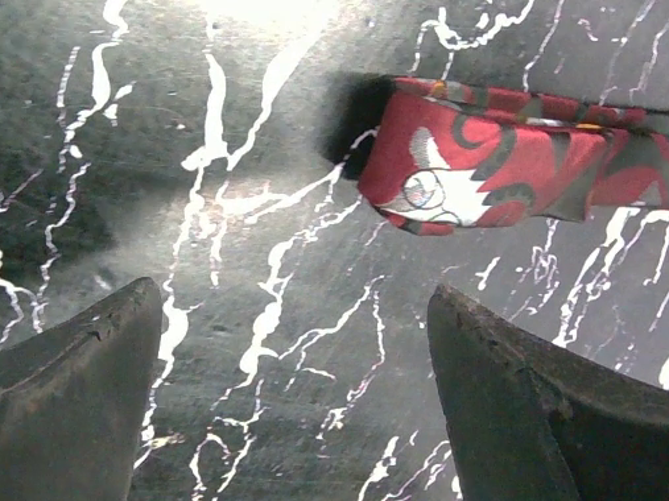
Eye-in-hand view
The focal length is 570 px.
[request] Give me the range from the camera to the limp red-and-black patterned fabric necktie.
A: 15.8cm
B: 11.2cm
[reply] A
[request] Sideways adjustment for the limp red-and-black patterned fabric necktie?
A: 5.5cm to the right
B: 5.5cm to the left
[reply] A
